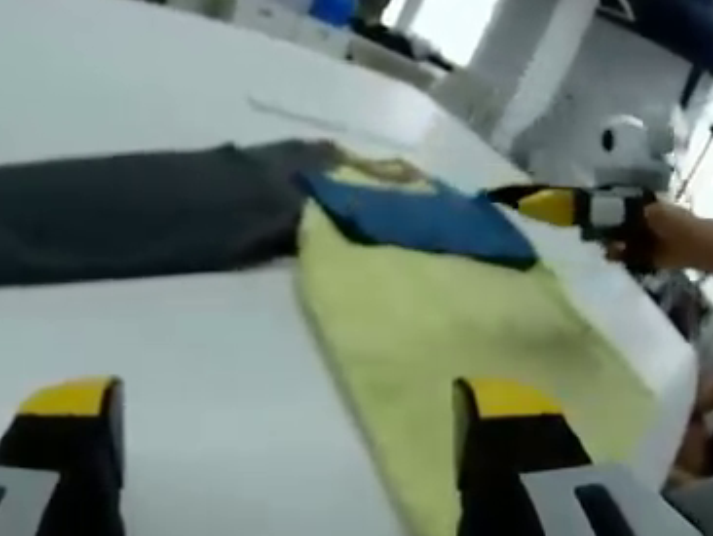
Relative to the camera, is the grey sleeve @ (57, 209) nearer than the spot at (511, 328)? Yes.
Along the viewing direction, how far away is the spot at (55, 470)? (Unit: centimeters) 5.9
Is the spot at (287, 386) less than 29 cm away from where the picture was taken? Yes.
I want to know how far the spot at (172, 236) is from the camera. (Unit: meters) 0.226
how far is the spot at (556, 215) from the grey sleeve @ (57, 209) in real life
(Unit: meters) 0.361
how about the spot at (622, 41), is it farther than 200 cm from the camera Yes.
